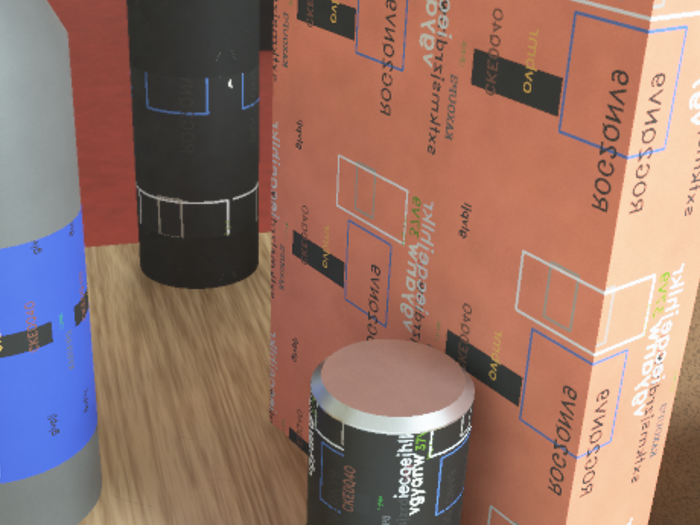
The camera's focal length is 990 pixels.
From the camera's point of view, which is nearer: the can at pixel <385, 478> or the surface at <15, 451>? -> can at pixel <385, 478>
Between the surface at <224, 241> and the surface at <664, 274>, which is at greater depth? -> surface at <224, 241>
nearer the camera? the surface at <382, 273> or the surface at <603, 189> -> surface at <603, 189>
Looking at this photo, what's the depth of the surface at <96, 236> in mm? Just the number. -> 2242
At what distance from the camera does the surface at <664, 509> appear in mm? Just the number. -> 485
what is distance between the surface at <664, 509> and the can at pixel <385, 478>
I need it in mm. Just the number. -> 181
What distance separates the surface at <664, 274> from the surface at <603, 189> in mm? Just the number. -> 51
